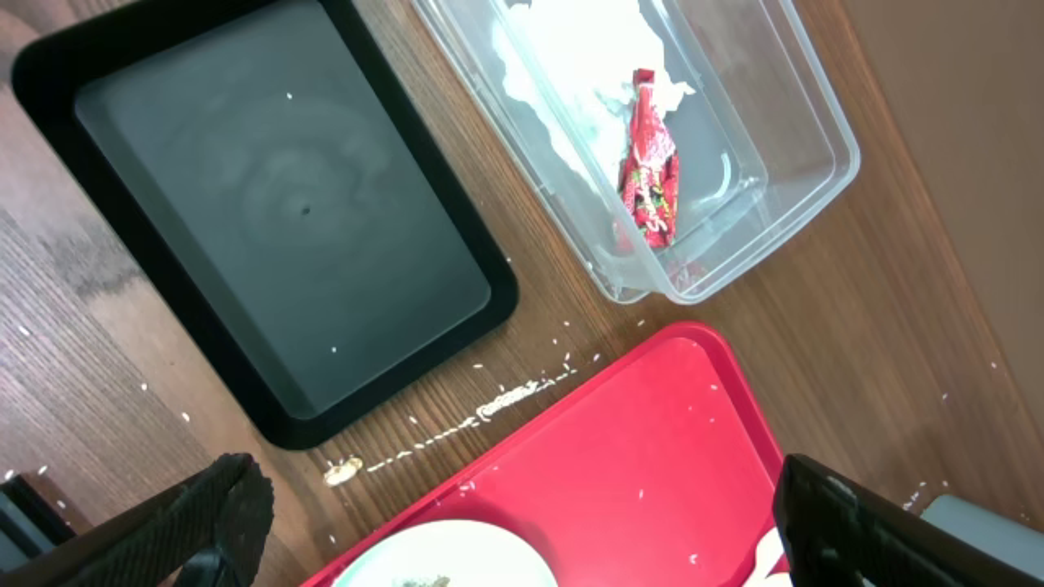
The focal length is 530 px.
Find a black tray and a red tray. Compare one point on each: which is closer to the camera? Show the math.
Black tray: pixel (266, 178), depth ~ 35.1 cm
Red tray: pixel (628, 481), depth ~ 43.1 cm
Compare the depths: 35.1 < 43.1
Answer: black tray
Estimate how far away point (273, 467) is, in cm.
35.5
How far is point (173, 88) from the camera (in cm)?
33.5
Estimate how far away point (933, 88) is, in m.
0.529
